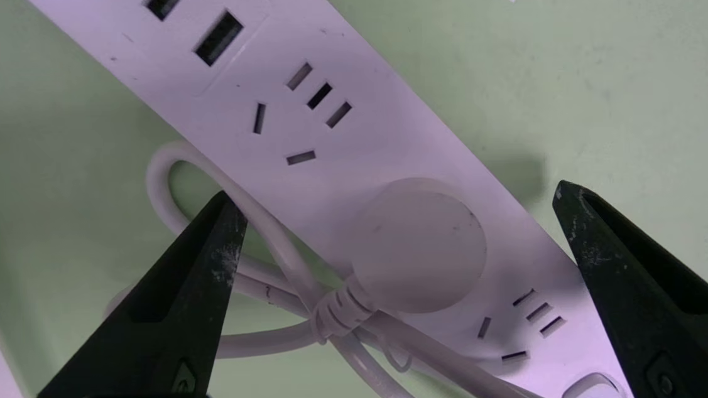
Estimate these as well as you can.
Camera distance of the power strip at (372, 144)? 9.6 centimeters
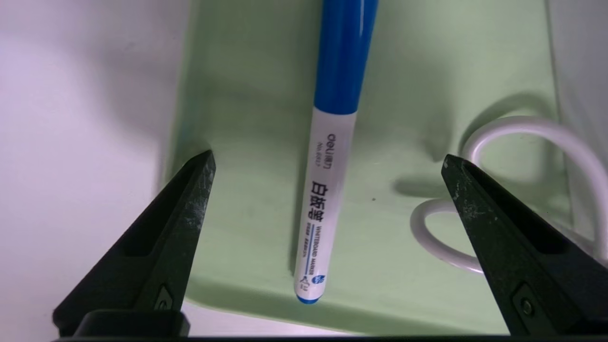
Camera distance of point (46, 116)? 11.6 centimeters
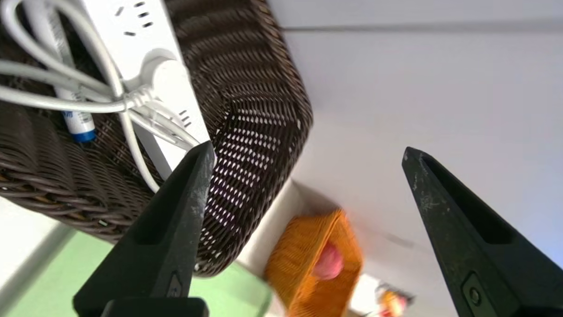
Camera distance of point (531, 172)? 25.3 centimeters
